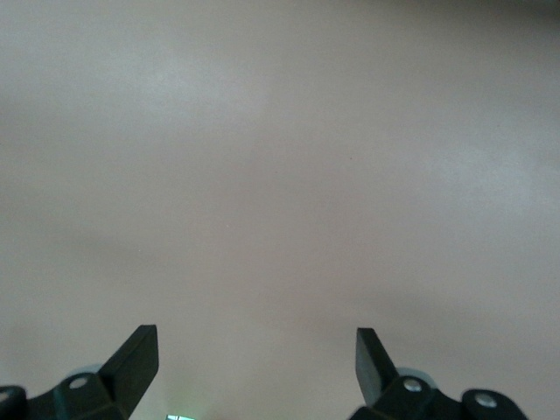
What depth does the camera see the point at (x=472, y=203) at in meters? Reply in plain English. Measured from the camera, the point at (x=472, y=203) is 0.571 m away.
Check: the point at (x=140, y=405) nearer than 0.28 m to camera? Answer yes or no. No
So how far away from us is the point at (x=416, y=147) in this picture in meters? Reply in plain English. The z-distance from the camera to the point at (x=416, y=147) is 0.567 m.
What depth would a depth sensor at the camera report for the point at (x=229, y=231) in meters? Reply in plain English. From the lens, the point at (x=229, y=231) is about 0.599 m away.
